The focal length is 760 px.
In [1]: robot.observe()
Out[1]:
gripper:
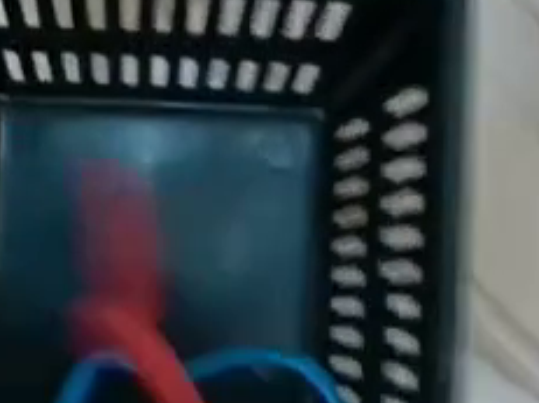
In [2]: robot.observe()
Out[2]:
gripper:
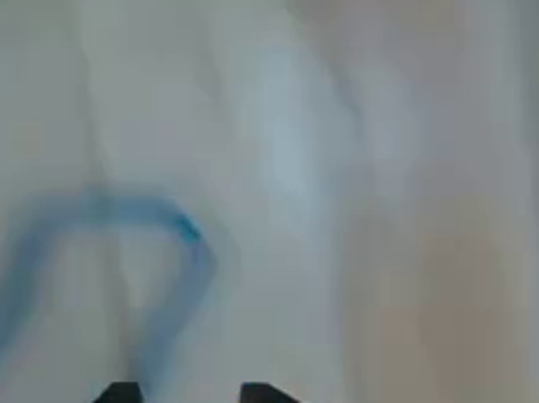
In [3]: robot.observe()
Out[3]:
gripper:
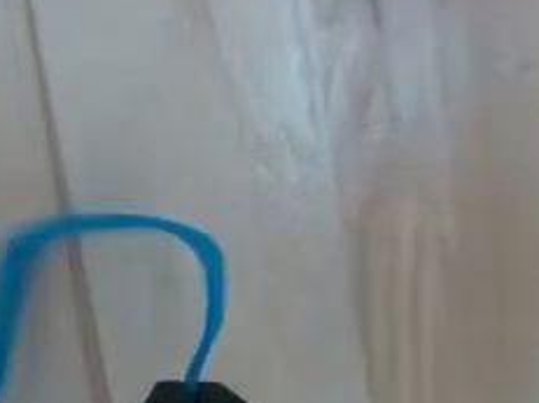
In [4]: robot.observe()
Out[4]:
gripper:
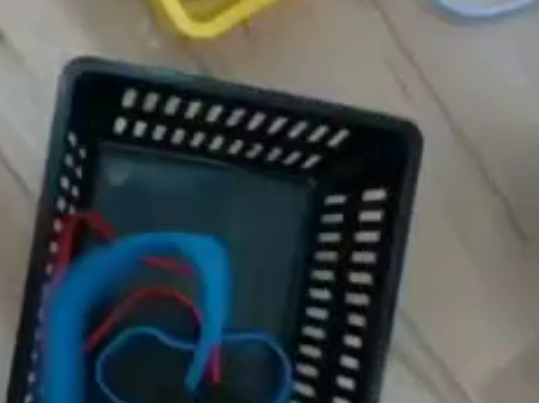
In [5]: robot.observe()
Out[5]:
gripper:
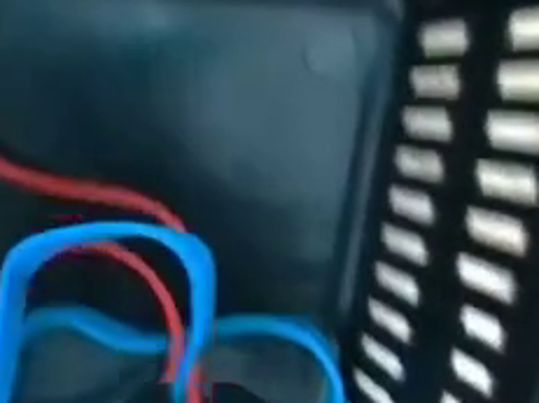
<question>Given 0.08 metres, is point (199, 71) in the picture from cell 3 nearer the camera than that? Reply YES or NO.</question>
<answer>NO</answer>
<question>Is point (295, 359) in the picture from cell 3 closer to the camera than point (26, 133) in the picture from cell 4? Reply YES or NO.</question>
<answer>YES</answer>
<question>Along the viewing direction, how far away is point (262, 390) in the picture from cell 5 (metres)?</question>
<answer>roughly 0.151 metres</answer>
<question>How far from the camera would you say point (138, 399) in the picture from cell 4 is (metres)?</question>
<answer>roughly 0.268 metres</answer>
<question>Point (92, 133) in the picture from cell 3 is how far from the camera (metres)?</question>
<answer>roughly 0.123 metres</answer>
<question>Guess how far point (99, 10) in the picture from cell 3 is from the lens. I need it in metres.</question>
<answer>roughly 0.122 metres</answer>
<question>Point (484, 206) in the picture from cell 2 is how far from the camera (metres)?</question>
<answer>roughly 0.170 metres</answer>
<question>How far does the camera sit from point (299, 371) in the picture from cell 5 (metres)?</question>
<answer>roughly 0.151 metres</answer>
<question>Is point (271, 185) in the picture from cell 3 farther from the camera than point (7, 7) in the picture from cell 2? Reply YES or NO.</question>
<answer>NO</answer>
